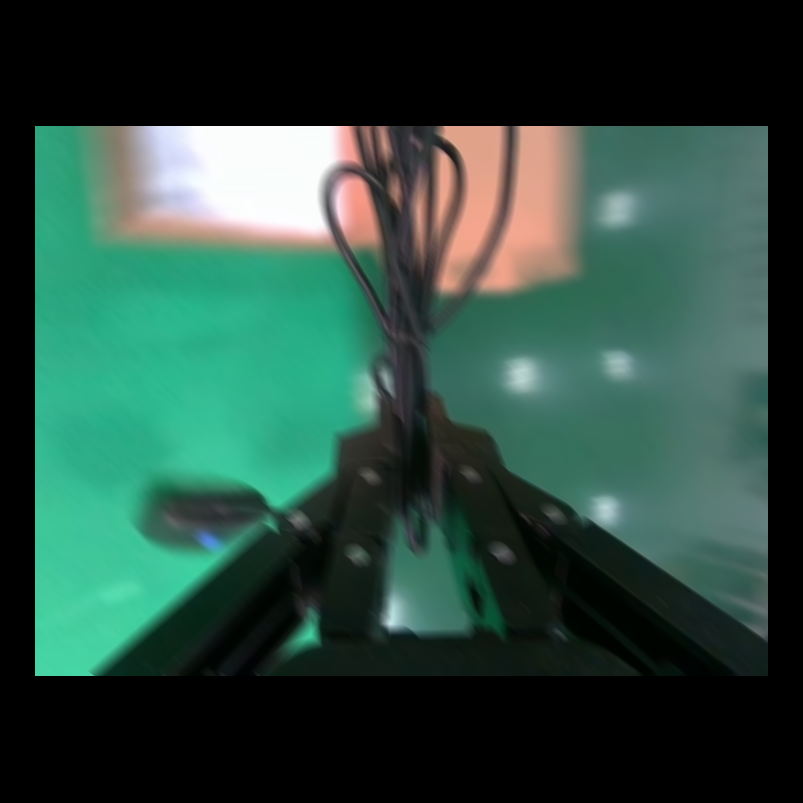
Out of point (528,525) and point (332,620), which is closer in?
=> point (332,620)
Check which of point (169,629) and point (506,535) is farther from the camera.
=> point (506,535)
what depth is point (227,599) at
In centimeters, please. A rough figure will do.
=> 8
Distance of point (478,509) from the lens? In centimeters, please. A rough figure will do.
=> 10
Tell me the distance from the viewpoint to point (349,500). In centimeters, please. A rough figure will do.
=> 11
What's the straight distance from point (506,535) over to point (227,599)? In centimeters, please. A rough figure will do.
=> 5
